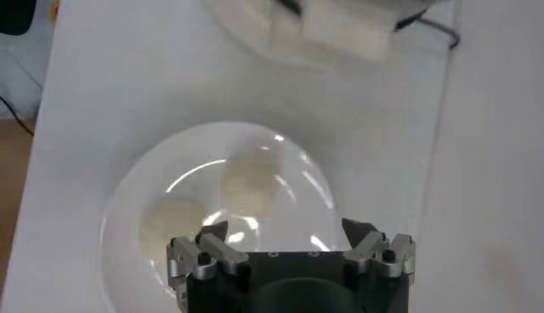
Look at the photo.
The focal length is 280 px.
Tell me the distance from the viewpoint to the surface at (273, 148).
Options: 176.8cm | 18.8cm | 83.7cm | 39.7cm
39.7cm
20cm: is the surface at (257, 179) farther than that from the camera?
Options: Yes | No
Yes
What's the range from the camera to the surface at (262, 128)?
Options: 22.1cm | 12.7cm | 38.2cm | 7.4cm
38.2cm
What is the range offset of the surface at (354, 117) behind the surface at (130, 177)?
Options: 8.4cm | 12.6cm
12.6cm
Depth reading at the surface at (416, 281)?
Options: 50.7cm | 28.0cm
50.7cm
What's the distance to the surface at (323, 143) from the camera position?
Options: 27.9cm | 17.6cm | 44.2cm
44.2cm
